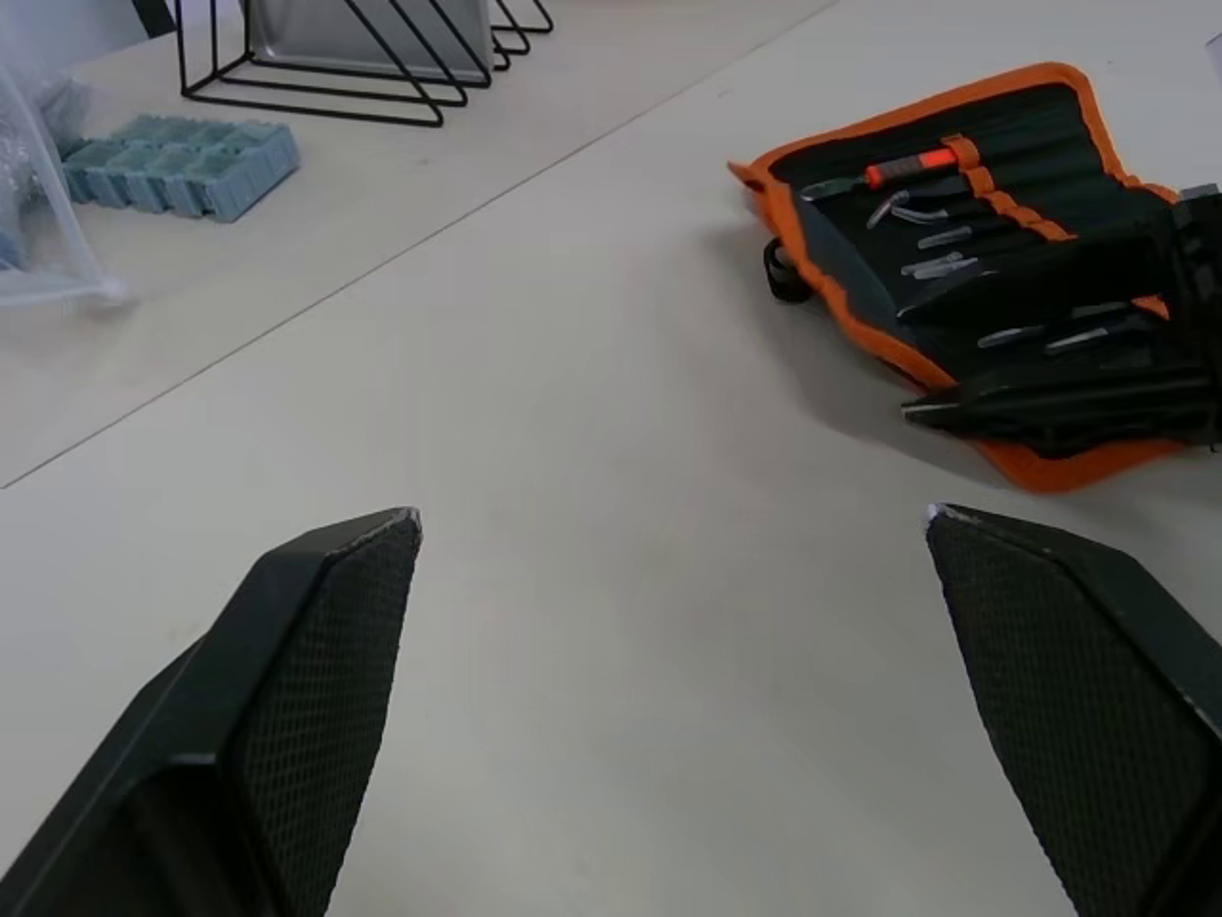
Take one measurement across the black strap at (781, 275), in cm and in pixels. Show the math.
Real span ~ 2.5 cm
Endpoints: (765, 250), (799, 303)
Span in the image = sqrt((799 - 765)**2 + (303 - 250)**2) = 63 px
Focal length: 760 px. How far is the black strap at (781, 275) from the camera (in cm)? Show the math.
Depth = focal length * real span / span in the image = 760 * 2.5 / 63 = 30.2 cm
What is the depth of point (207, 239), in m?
0.356
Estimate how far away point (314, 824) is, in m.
0.067
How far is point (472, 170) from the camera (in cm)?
37.8
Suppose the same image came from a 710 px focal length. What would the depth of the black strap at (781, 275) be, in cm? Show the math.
Depth = focal length * real span / span in the image = 710 * 2.5 / 63 = 28.2 cm
